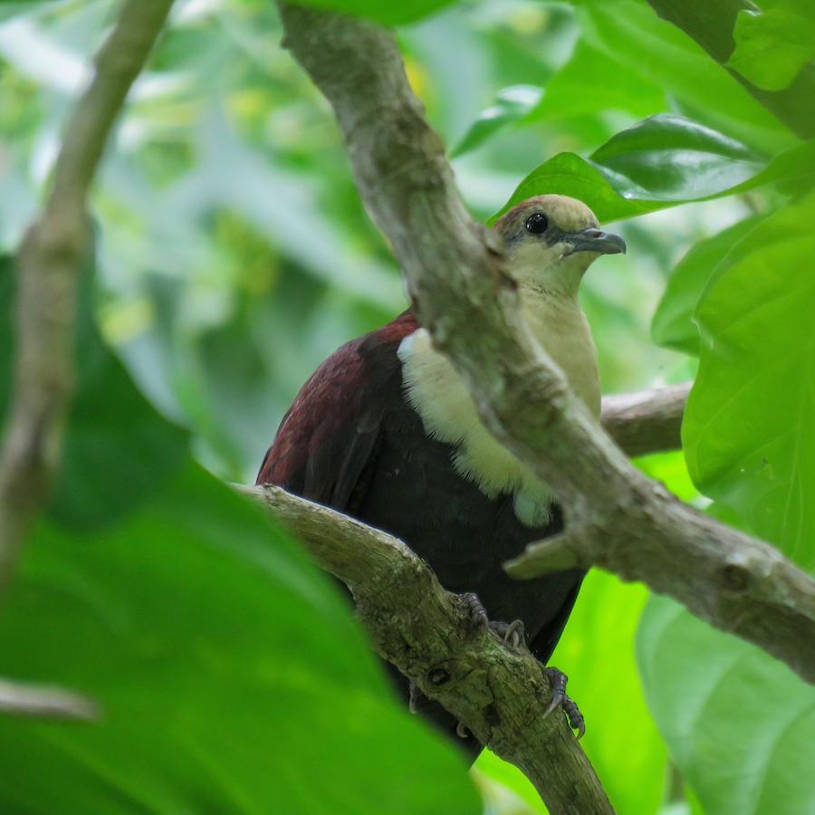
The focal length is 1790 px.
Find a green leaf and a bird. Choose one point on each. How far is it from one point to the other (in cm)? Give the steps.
Green leaf: pixel (810, 358), depth ~ 52.8 cm
Bird: pixel (444, 446), depth ~ 67.2 cm
Difference in the image plane ~ 12.0 cm
Depth difference = 67.2 - 52.8 = 14.4 cm
Distance = sqrt(difference in the image plane**2 + depth difference**2) = sqrt(12.0**2 + 14.4**2) = 18.7 cm
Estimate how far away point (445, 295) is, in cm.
41.9
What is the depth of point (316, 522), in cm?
51.7
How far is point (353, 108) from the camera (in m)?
0.43
